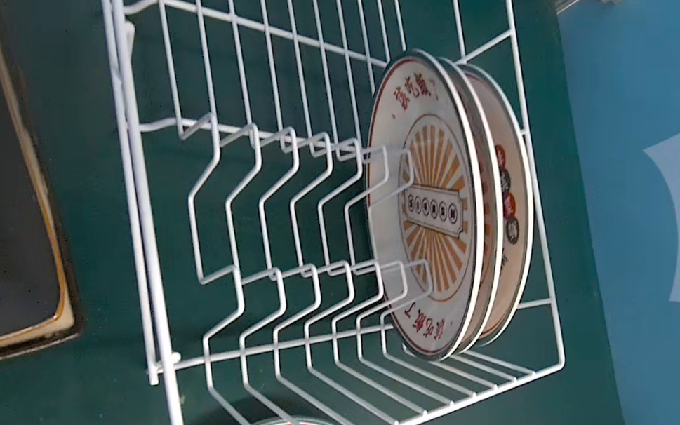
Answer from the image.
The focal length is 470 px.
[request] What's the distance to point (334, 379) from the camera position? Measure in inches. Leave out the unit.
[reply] 15
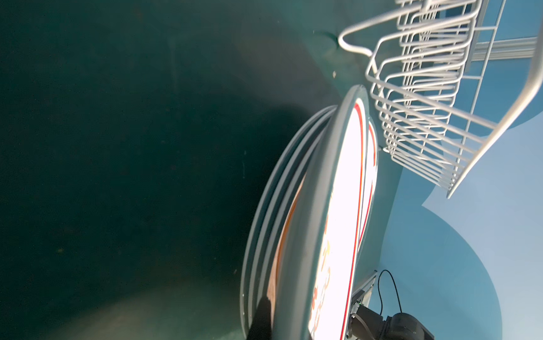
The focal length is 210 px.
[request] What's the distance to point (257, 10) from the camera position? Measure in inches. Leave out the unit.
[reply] 4
